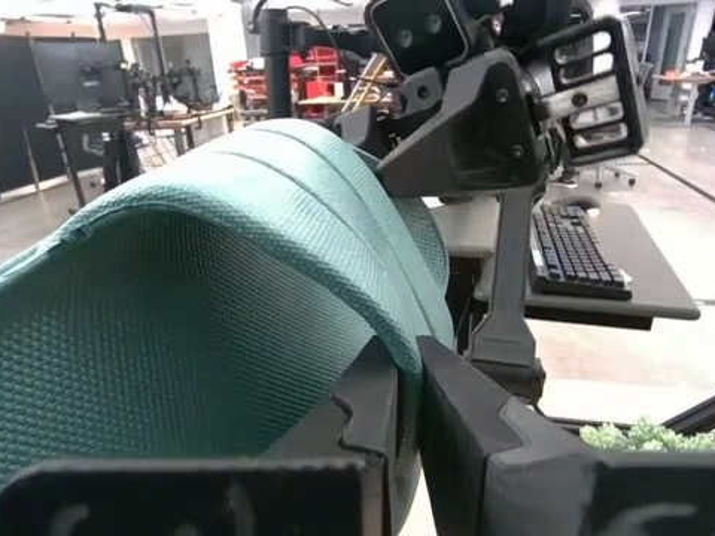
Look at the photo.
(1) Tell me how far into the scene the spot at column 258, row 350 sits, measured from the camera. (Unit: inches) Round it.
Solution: 6
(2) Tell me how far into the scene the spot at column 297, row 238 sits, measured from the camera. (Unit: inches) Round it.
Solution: 4
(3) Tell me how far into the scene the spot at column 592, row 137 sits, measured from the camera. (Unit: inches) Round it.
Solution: 8
